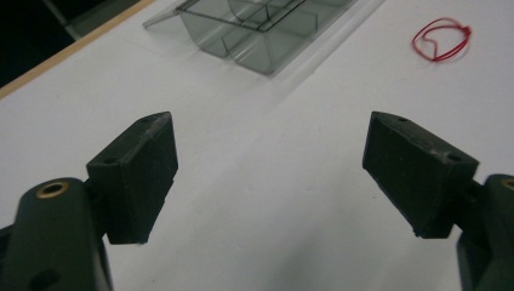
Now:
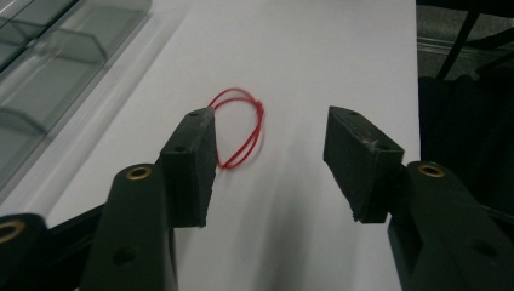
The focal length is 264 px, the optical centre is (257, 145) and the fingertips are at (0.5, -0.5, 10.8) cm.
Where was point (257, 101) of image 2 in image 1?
[466, 26]
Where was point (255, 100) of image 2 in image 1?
[462, 26]
